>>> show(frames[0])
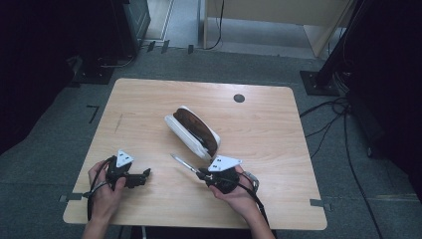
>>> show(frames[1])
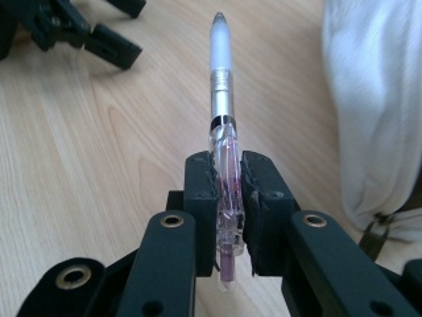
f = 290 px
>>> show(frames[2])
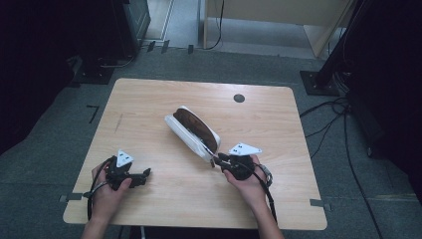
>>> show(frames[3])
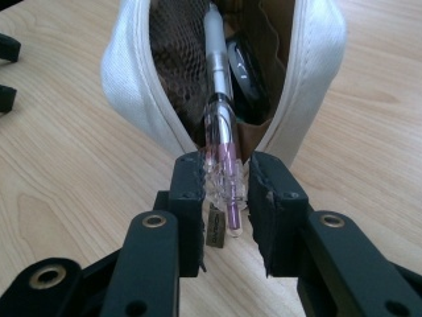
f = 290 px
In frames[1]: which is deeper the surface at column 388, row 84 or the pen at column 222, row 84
pen at column 222, row 84

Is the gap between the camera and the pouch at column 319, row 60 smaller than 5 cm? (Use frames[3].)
no

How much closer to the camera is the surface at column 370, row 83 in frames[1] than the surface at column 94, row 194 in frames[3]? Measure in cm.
9.0

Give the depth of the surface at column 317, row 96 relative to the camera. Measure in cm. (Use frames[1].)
21.5

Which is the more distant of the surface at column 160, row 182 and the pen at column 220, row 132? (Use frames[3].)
surface at column 160, row 182

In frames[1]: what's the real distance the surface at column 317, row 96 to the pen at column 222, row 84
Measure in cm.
11.9

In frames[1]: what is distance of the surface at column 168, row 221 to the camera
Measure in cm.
7.1

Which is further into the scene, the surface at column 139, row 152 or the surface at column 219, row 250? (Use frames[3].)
surface at column 139, row 152

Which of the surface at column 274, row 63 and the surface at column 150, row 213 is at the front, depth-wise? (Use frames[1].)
surface at column 150, row 213

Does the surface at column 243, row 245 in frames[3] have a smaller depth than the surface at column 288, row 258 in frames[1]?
no

